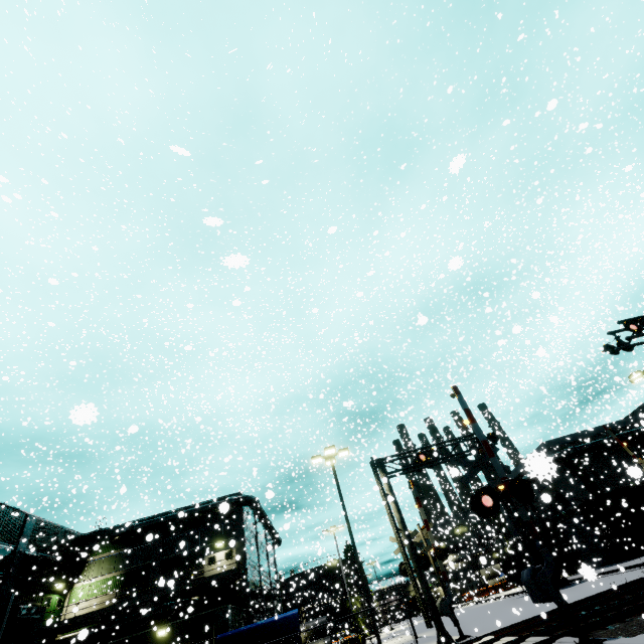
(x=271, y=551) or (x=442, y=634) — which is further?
(x=271, y=551)

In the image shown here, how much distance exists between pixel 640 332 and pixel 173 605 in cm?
3740

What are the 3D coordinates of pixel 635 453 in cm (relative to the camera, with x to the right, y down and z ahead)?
(3115, 1305, 3200)

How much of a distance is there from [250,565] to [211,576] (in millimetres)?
6425

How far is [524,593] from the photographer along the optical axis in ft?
119

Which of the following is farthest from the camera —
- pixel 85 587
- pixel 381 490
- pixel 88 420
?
pixel 85 587

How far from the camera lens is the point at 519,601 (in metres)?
30.0

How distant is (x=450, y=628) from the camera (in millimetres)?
27312

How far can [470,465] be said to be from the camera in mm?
11039

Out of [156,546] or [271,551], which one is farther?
[271,551]

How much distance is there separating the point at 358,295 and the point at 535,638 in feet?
41.9

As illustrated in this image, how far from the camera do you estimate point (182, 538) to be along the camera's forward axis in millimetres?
32438

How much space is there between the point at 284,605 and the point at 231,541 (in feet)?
247

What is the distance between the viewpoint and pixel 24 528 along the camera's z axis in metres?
26.3

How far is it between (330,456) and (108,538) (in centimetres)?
2843

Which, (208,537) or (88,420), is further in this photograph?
(208,537)

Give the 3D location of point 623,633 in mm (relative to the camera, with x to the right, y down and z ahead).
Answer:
(8241, 8516, 8805)

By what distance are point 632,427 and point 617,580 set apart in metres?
21.9

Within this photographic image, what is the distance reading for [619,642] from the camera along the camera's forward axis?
7262 mm

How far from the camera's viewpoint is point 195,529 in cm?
3281

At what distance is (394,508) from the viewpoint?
18672 millimetres

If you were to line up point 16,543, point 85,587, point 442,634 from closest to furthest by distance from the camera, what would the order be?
point 442,634 < point 16,543 < point 85,587

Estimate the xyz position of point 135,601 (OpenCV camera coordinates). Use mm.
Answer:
(-15398, 23035, 26562)
